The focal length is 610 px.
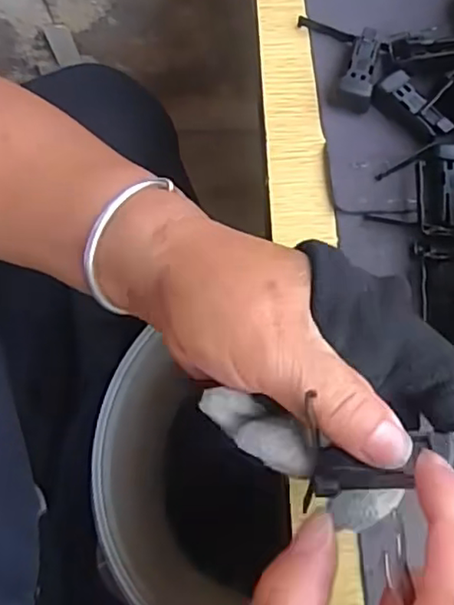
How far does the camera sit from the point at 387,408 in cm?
20.8

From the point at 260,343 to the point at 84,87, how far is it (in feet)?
0.98

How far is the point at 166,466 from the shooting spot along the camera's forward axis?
667 mm

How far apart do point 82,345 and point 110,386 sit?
49 mm

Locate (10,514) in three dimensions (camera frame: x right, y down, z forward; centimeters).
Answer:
(-8.9, 8.5, 28.4)

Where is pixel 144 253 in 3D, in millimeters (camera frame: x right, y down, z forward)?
(-31, -20, 239)

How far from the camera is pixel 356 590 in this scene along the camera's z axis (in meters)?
0.26

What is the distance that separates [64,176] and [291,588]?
0.18 m

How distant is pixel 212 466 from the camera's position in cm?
66.7

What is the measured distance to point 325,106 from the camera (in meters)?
0.33

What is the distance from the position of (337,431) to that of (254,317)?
0.05 m

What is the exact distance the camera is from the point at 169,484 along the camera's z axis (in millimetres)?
659

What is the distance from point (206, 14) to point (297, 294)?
1.776 feet

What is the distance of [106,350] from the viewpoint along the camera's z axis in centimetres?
46.6

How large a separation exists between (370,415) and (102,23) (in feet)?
2.00

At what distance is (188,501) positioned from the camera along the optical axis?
2.121 feet

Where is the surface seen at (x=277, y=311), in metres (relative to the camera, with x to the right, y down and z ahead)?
(0.018, 0.002, 0.207)

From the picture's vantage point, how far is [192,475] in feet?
2.18
